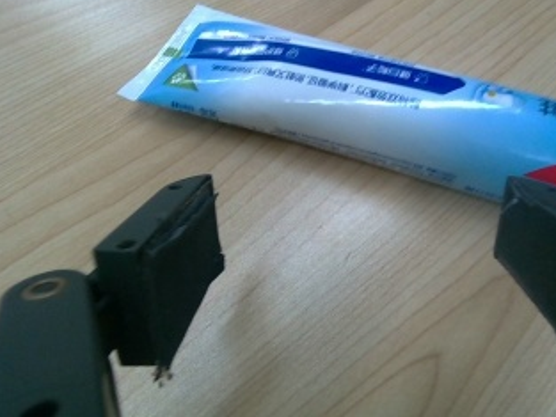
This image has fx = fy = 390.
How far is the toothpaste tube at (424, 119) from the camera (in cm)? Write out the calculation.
Actual size ~ 3.6 cm
Edge pixels: (410, 174), (437, 71)
Apparent size = sqrt((437 - 410)**2 + (174 - 71)**2) = 106 px
Distance = focal length * actual size / apparent size = 390 * 3.6 / 106 = 13.2 cm
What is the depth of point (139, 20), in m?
0.18
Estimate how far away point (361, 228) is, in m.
0.14
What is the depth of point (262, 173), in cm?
14.8
